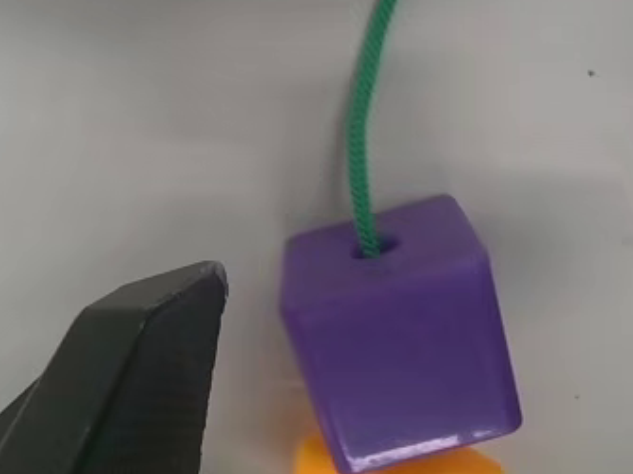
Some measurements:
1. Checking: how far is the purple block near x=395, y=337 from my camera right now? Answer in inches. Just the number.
4.0
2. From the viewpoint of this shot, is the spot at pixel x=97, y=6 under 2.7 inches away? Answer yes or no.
No.
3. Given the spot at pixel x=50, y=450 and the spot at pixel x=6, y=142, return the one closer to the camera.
spot at pixel x=50, y=450
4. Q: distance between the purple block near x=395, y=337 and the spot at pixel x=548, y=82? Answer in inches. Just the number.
2.0
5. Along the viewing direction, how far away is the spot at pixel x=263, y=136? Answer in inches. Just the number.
4.8
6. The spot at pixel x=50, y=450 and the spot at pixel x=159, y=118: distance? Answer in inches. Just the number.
2.7
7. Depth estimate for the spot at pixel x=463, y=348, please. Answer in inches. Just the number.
4.0
